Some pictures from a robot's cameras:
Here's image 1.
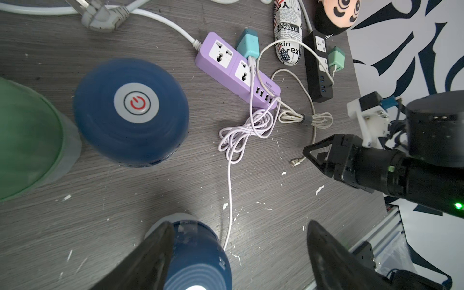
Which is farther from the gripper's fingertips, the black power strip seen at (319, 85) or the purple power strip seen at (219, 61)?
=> the black power strip
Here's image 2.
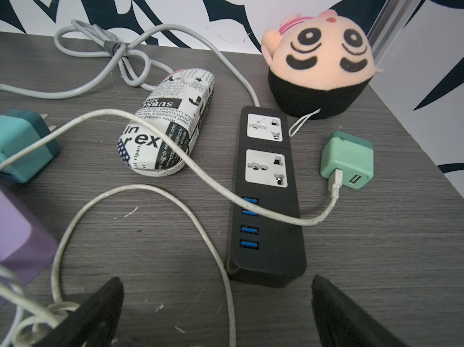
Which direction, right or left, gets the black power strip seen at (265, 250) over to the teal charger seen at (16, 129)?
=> left
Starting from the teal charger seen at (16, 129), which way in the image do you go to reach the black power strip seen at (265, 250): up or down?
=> down
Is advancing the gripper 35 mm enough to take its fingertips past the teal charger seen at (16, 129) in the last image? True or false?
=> false
